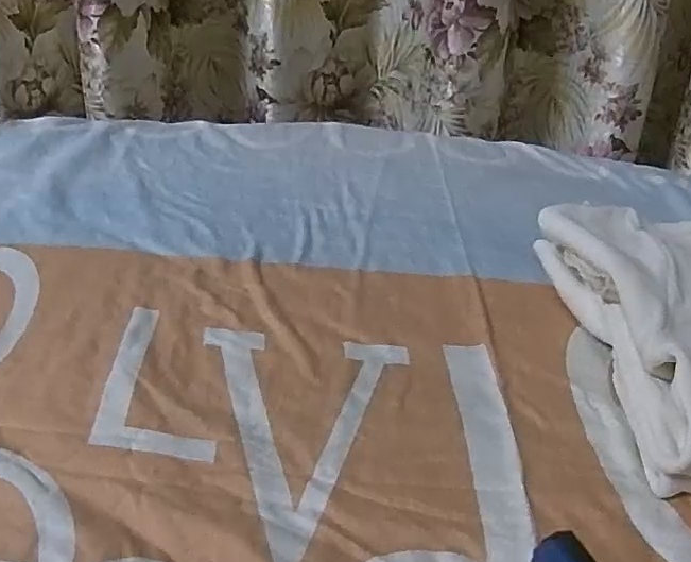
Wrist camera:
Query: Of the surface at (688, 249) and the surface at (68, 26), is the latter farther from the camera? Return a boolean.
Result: True
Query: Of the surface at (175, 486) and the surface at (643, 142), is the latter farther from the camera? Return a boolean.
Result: True
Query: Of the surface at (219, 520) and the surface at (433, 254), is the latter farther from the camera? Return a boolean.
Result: True
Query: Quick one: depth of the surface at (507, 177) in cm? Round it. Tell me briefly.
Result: It's about 58cm away.
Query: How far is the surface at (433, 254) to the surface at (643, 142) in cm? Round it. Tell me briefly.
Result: ~54cm
